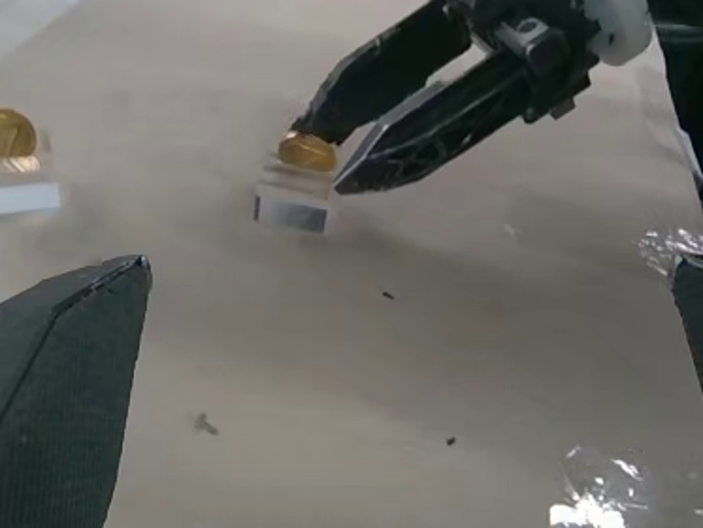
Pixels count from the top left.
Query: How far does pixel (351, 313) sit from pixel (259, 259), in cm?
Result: 4.1 cm.
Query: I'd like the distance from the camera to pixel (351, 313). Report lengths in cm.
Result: 25.3 cm.
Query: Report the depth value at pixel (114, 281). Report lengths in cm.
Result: 8.7 cm.
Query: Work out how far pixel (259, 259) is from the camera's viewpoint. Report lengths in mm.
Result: 267 mm.
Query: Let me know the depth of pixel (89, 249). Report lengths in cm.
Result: 25.7 cm.
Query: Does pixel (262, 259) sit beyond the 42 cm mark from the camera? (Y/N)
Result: N.
